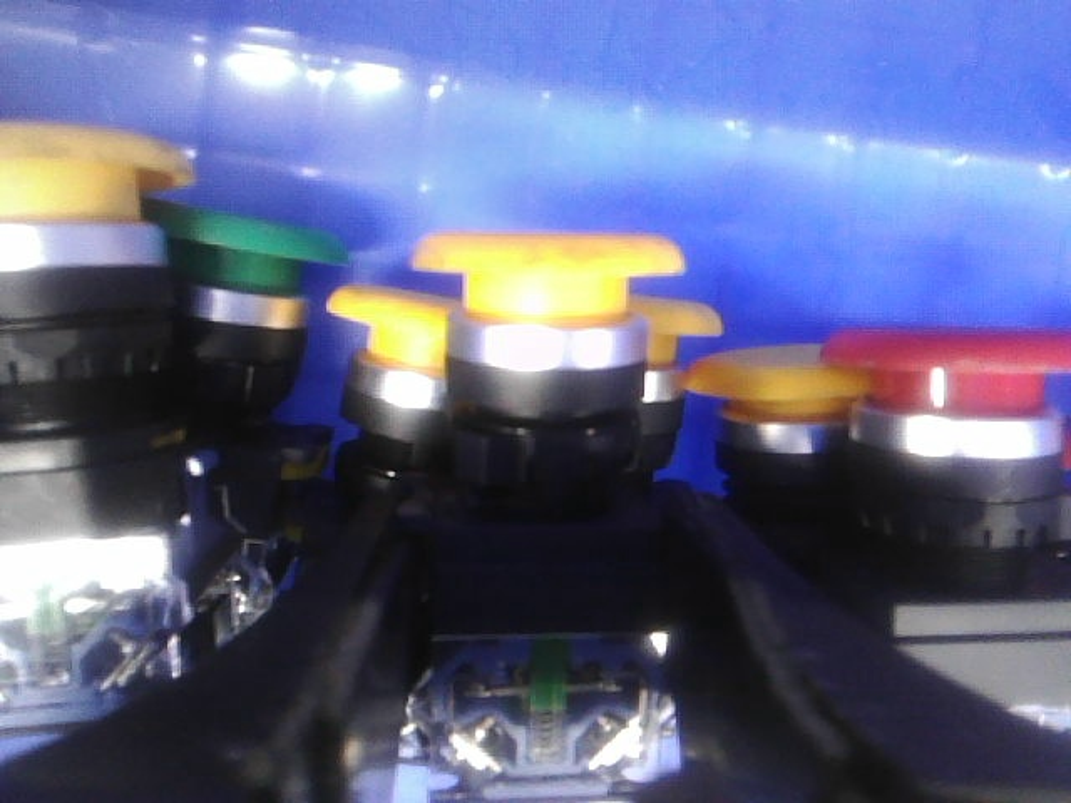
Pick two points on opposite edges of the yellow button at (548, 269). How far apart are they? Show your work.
Physical span ~ 1.2 cm
Opposite edges: (547, 321), (549, 232)
Apparent span = sqrt((549 - 547)**2 + (321 - 232)**2) = 89 px
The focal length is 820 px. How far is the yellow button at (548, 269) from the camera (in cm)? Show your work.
Distance from the camera = focal length * physical span / apparent span = 820 * 1.2 / 89 = 11.1 cm
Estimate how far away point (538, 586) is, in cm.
11.6
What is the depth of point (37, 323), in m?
0.106
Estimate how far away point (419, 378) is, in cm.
13.6
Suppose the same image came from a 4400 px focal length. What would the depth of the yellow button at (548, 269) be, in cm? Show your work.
Distance from the camera = focal length * physical span / apparent span = 4400 * 1.2 / 89 = 59.3 cm
